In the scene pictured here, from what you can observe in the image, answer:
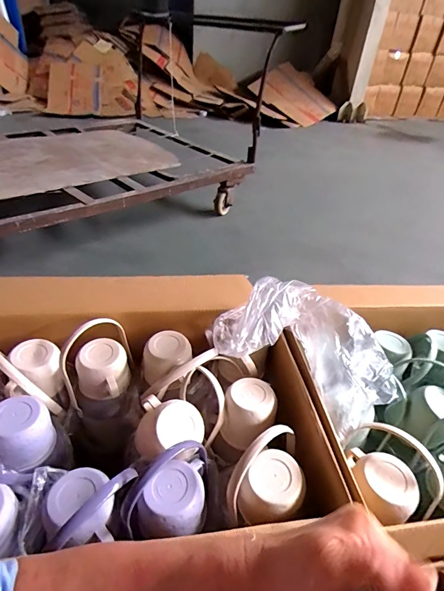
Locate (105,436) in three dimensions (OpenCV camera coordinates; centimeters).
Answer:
(-24.0, 29.2, 75.5)

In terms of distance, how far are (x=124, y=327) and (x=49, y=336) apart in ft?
0.506

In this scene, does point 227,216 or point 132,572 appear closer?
point 132,572

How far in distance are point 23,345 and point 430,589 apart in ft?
2.349

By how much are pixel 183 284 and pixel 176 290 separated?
1.06 inches

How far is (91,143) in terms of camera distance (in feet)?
6.893

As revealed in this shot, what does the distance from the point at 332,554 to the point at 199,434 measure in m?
0.409

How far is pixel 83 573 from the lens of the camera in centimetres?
25.9

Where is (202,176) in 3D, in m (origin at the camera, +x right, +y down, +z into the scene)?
(-0.101, -0.607, 1.865)

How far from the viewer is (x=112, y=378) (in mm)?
696

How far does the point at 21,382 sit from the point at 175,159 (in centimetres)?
164.7

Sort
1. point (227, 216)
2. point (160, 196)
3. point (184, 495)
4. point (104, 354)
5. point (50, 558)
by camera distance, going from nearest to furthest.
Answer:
point (50, 558) < point (184, 495) < point (104, 354) < point (160, 196) < point (227, 216)

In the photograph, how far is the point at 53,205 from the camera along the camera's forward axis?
1.500m

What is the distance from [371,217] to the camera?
7.422 ft

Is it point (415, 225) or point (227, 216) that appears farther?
point (415, 225)

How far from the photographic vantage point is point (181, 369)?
0.671m

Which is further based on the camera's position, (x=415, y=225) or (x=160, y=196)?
(x=415, y=225)

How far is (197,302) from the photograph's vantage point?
0.967m

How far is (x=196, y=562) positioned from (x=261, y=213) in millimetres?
1918

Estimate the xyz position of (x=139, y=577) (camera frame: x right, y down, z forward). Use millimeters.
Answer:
(-55, 190, 246)

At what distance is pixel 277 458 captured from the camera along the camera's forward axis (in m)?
0.554

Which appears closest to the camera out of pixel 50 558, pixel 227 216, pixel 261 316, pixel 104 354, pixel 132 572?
pixel 132 572

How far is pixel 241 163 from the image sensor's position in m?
2.051
